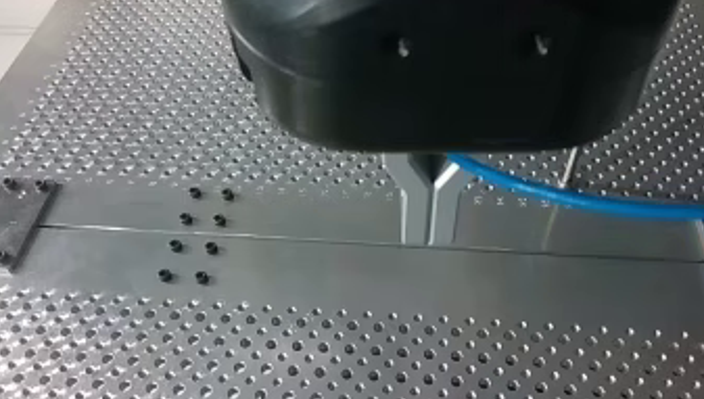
estimated depth of the point at (316, 358) (centimeters)	47
true distance the point at (460, 280) to the point at (667, 285) (centimeters)	16
far object the point at (611, 337) vs the point at (178, 230)	point at (178, 230)
sensor-to-point at (460, 280) distance (centimeters)	51
the point at (186, 364) range from camera (centimeters)	48
